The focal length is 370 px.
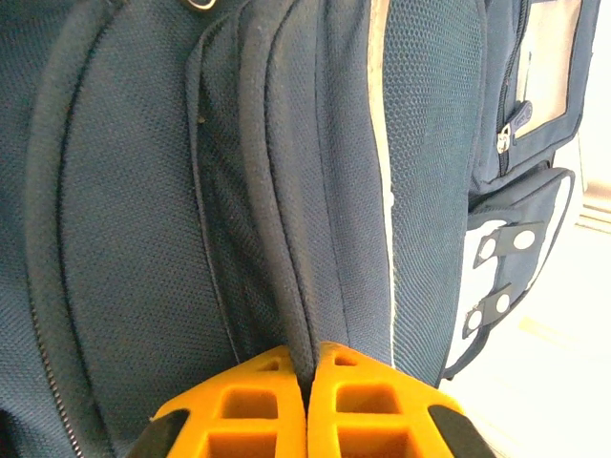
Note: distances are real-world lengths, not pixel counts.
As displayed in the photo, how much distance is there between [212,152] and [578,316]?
79.2cm

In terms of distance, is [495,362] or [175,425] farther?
[495,362]

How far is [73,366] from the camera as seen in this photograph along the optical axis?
0.260 ft

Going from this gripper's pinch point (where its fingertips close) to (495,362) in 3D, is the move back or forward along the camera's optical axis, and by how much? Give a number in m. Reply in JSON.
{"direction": "forward", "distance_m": 0.607}

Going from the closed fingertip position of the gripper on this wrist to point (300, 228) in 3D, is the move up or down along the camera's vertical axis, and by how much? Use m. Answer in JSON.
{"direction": "up", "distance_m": 0.034}

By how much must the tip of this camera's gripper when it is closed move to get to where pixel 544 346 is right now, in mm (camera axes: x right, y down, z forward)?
(439, 184, 573)

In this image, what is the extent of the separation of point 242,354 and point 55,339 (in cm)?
4.1

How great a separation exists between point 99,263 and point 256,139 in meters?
0.043

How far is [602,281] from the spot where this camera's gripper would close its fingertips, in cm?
78.3

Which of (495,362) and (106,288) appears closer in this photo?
(106,288)

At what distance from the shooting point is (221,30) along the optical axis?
75mm

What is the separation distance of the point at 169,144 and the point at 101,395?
59mm

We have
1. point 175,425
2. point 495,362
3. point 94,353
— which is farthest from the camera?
point 495,362

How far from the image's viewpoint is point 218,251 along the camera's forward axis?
8.7 cm

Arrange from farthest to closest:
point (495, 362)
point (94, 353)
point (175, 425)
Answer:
1. point (495, 362)
2. point (94, 353)
3. point (175, 425)

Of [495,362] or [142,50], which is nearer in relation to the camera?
[142,50]

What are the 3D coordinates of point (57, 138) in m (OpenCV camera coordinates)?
(-0.047, -0.017, 0.071)

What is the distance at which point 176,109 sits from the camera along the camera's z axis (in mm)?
80

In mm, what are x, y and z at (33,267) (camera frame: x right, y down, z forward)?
(-53, 8, 73)

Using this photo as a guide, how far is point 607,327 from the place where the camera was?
628 mm

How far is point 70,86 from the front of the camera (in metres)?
0.071

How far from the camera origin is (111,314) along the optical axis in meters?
0.081

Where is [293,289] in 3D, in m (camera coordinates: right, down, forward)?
(-0.002, 0.012, 0.072)

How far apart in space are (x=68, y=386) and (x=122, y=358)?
0.038 feet

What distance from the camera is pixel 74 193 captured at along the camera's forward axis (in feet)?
0.242

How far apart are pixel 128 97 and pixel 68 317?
47 mm

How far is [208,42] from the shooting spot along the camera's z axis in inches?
2.99
